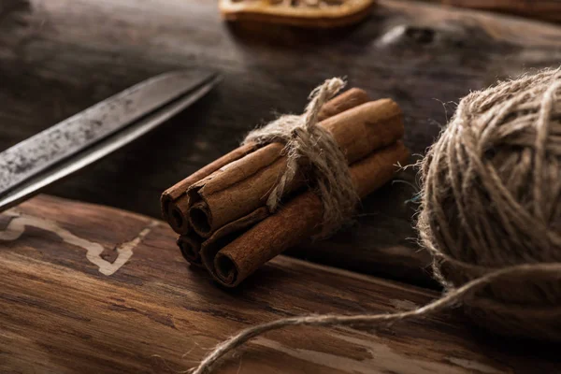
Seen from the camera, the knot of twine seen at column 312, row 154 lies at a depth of 10 inches.
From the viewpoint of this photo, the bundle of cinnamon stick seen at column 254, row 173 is 10 inches away.
